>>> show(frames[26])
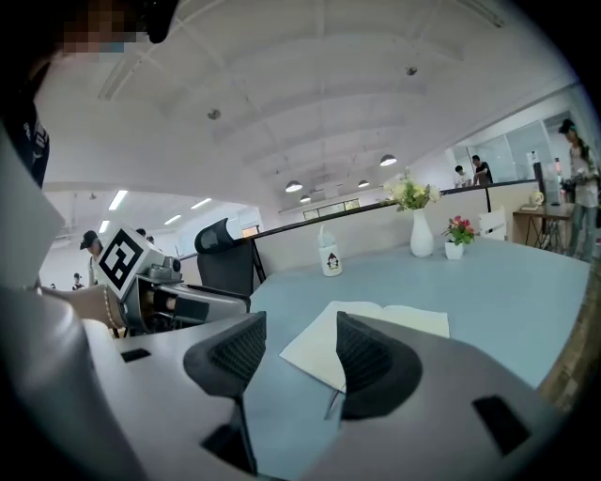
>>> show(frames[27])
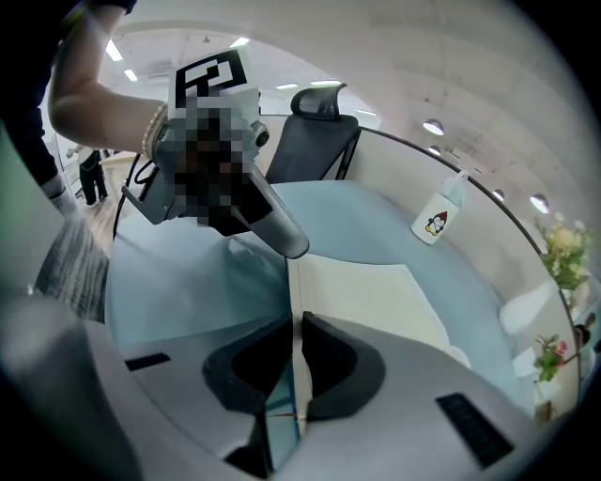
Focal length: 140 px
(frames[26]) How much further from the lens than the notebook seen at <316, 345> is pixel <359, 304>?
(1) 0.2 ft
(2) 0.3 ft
2
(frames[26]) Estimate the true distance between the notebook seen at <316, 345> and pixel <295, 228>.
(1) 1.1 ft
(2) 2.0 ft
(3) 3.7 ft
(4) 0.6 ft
2
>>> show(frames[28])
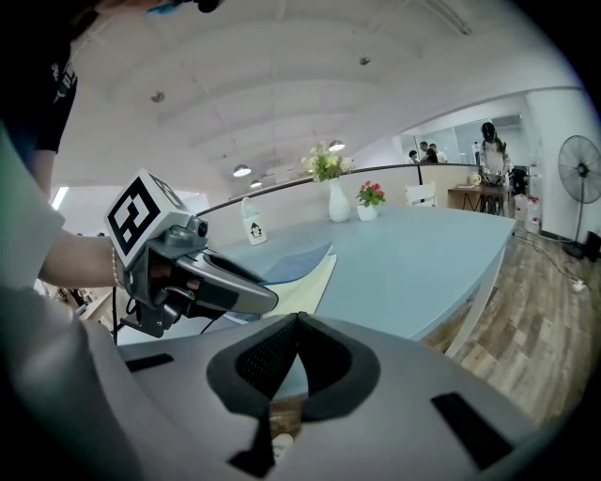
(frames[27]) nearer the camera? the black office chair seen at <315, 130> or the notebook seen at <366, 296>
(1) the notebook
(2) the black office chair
1
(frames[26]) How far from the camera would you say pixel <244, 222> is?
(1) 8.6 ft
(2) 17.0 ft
2
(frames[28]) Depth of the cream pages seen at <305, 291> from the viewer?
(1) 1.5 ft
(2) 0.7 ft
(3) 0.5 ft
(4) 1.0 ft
2
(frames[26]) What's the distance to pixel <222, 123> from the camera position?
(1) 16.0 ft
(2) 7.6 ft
2
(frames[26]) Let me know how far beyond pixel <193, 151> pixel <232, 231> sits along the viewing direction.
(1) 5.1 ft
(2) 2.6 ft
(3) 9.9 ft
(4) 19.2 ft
3
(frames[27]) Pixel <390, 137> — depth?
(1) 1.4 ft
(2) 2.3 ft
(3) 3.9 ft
1
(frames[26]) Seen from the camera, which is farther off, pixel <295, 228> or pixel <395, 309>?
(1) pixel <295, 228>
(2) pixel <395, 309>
1
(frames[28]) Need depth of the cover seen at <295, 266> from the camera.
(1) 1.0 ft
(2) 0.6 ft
1
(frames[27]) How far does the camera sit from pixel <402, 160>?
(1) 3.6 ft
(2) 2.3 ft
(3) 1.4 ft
3
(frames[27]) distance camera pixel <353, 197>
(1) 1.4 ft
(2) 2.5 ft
1
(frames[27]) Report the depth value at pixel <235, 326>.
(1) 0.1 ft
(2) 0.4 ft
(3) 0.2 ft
2
